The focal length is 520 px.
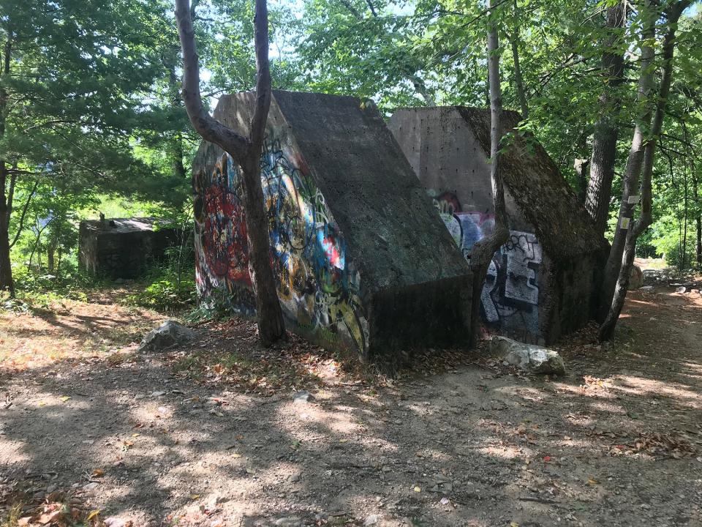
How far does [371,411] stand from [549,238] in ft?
15.6

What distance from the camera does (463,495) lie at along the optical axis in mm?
4086

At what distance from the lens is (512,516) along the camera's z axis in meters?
3.80

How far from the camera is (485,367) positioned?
729 centimetres

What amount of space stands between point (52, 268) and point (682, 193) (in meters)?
22.3

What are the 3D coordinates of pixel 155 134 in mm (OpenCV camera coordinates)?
(-4502, -2971, 12062)

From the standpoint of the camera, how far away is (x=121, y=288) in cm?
1491

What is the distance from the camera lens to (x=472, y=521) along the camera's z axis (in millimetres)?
3740

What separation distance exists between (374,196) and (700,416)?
189 inches

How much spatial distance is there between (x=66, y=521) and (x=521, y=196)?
7844 millimetres

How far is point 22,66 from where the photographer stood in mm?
11367

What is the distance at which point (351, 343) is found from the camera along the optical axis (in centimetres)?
702

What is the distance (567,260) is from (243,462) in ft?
21.4

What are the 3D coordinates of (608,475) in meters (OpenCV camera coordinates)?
(2.16, 1.78, 4.40)

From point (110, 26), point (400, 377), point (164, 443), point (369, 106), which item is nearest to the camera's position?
point (164, 443)

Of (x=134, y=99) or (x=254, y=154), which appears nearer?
(x=254, y=154)

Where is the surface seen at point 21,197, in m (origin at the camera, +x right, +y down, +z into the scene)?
(-10.90, -2.17, 17.34)

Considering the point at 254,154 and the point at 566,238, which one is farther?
the point at 566,238

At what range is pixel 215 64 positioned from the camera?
70.4 feet

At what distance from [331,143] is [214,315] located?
424 cm

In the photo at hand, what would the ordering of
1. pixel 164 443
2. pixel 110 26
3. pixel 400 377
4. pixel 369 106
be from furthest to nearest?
pixel 110 26 > pixel 369 106 > pixel 400 377 > pixel 164 443

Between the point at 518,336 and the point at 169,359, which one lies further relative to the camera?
the point at 518,336

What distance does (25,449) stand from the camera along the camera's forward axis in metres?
4.51
